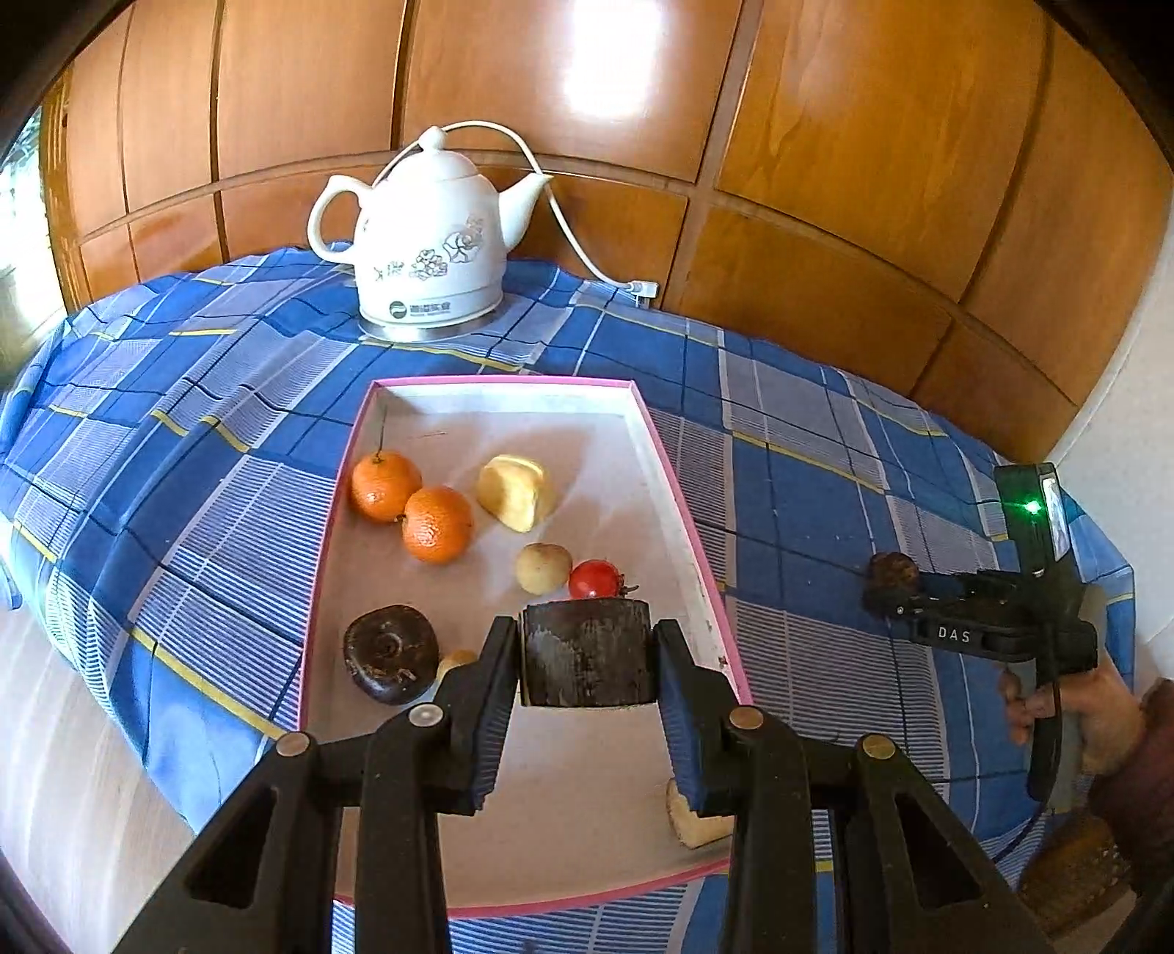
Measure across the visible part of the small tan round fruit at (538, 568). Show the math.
Physical size: about 2.6 cm
Endpoints: (515, 565), (569, 572)
Apparent size = sqrt((569 - 515)^2 + (572 - 565)^2) = 54 px
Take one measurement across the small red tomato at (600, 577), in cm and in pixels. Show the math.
Physical size: about 2.7 cm
Endpoints: (569, 580), (624, 576)
Apparent size = sqrt((624 - 569)^2 + (580 - 576)^2) = 55 px
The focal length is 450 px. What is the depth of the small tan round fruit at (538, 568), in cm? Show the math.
Depth = focal length * physical size / apparent size = 450 * 2.6 / 54 = 21.7 cm
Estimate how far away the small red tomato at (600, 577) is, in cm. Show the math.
Depth = focal length * physical size / apparent size = 450 * 2.7 / 55 = 22.1 cm
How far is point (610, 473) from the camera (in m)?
0.292
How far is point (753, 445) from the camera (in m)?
0.356
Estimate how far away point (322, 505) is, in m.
0.243
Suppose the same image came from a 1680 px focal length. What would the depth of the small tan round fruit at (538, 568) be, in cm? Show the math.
Depth = focal length * physical size / apparent size = 1680 * 2.6 / 54 = 80.9 cm
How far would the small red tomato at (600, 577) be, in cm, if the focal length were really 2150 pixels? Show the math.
Depth = focal length * physical size / apparent size = 2150 * 2.7 / 55 = 105.5 cm
